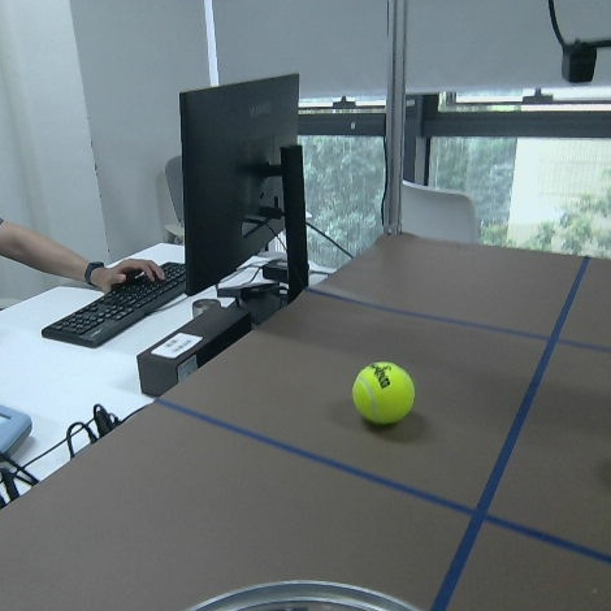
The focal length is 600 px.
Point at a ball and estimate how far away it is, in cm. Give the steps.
Location: (384, 386)
Edges: (352, 393), (414, 393)
Span in the image = 414 − 352 = 62 px
Real span ≈ 6.6 cm
Depth = focal length × real span / span in the image = 600 × 6.6 / 62 = 63.9 cm
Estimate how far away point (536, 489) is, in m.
0.576
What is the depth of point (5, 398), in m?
0.990
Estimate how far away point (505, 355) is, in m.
0.818
